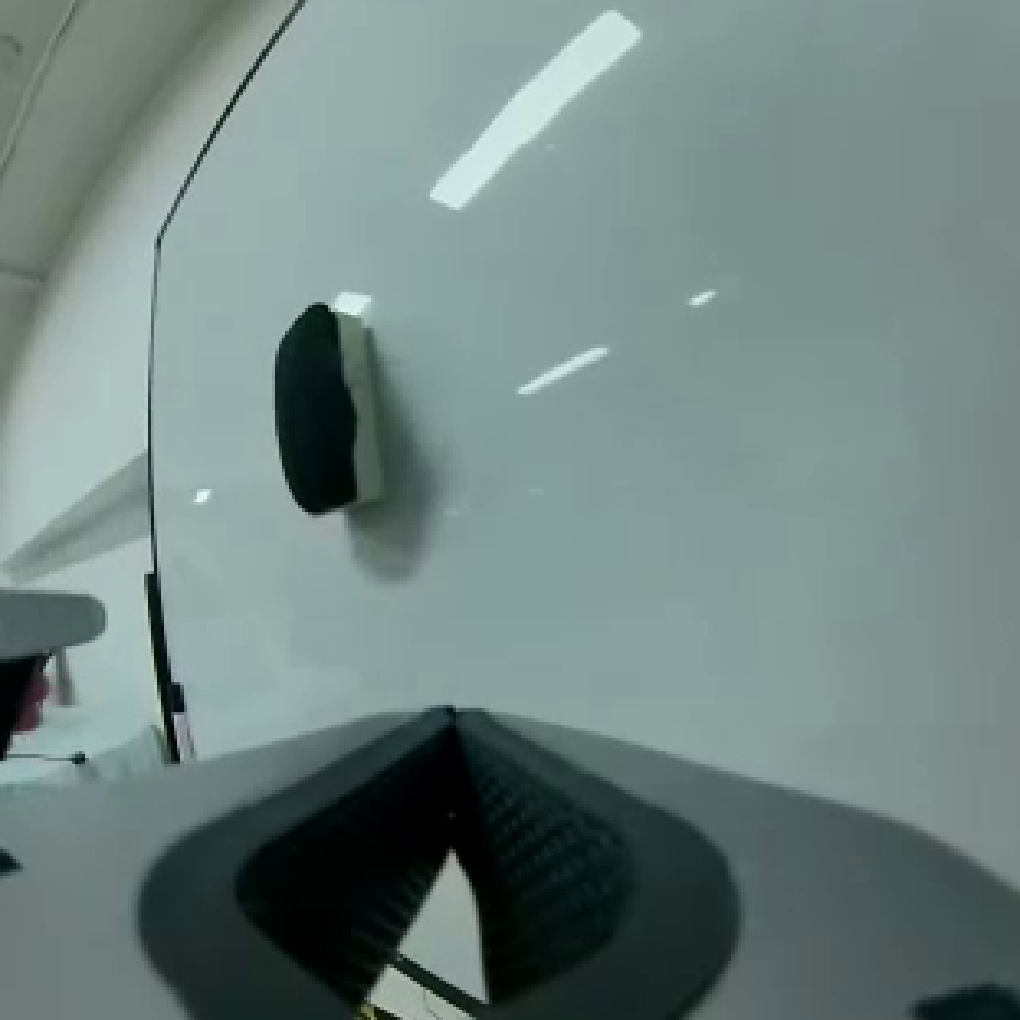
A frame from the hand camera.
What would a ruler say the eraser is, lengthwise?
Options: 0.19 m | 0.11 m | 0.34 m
0.11 m

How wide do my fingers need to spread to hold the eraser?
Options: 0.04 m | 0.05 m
0.05 m

